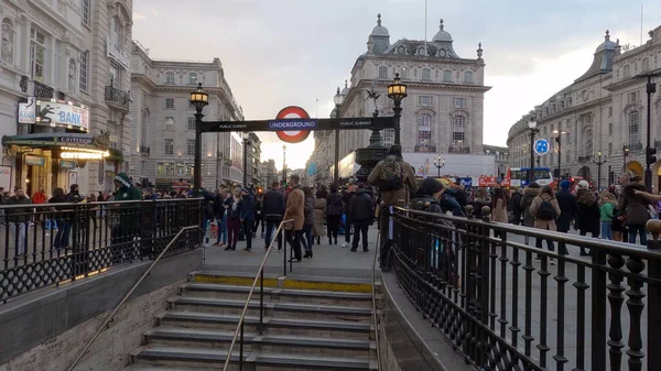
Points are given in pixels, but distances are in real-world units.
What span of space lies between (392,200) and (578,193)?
223 inches

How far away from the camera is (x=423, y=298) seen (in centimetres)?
515

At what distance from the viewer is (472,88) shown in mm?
79562

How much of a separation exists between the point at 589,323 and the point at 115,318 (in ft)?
22.2

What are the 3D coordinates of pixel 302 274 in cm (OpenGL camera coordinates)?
(-56, -176, -960)

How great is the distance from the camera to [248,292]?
8.82m

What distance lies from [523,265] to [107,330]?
21.1 ft

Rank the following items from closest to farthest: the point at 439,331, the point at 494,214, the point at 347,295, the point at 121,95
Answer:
the point at 439,331 < the point at 347,295 < the point at 494,214 < the point at 121,95

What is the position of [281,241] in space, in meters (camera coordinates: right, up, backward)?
(-1.38, -1.58, -13.67)

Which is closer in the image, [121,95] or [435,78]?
[121,95]

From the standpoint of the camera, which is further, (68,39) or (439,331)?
(68,39)

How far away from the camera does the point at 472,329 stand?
3605mm

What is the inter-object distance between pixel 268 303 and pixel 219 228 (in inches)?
263

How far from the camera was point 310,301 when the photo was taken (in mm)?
8656

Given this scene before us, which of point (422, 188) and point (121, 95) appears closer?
point (422, 188)

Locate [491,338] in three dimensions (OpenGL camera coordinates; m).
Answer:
(1.09, -1.03, -3.28)

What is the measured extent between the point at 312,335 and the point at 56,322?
3685 mm

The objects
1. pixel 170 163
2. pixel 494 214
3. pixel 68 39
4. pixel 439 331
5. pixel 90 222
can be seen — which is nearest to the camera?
pixel 439 331

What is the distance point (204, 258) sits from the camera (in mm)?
10641

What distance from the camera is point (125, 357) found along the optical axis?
7594 millimetres

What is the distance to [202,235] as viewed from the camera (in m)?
10.9

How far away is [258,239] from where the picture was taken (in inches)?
642

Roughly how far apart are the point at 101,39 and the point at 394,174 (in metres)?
26.9
